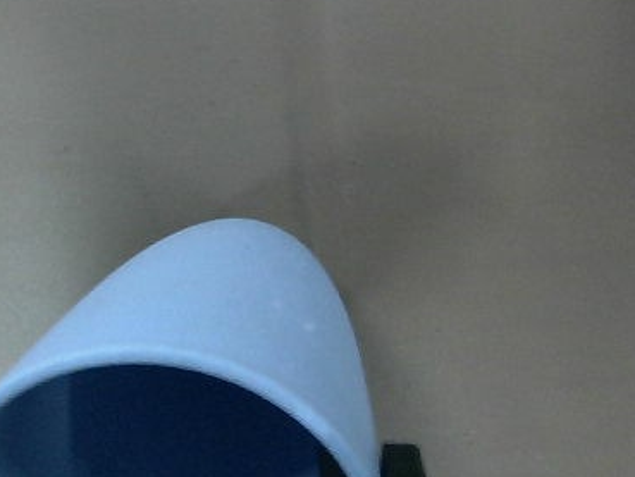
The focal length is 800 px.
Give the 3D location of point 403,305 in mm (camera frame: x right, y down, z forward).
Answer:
(27, 21, 249)

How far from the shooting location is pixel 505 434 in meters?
0.255

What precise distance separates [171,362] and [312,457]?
8.7 centimetres

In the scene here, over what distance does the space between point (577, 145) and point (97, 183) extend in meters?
0.148

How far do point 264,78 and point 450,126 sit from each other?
0.059 m

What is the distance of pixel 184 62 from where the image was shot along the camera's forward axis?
239 mm

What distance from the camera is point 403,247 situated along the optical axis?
0.246m

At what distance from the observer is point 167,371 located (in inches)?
9.32

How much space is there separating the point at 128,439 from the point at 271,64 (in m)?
0.114

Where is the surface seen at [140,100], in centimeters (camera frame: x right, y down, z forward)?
(-5.4, -4.2, 24.1)

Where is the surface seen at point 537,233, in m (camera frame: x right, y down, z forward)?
(0.068, -0.002, 0.246)

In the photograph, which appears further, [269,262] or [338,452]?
[269,262]

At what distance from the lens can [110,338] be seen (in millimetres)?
146

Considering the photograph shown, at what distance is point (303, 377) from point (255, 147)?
10.8 cm

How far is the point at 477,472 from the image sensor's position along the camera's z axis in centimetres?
25.6

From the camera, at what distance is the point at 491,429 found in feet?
0.835

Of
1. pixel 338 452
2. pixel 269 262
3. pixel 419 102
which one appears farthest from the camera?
pixel 419 102

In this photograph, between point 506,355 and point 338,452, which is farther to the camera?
point 506,355

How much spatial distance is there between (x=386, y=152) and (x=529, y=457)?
0.107m

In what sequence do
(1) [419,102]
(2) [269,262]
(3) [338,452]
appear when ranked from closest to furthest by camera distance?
1. (3) [338,452]
2. (2) [269,262]
3. (1) [419,102]

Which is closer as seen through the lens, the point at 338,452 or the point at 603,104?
the point at 338,452

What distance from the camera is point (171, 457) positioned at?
0.711 feet

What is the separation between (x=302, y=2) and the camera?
0.236 meters
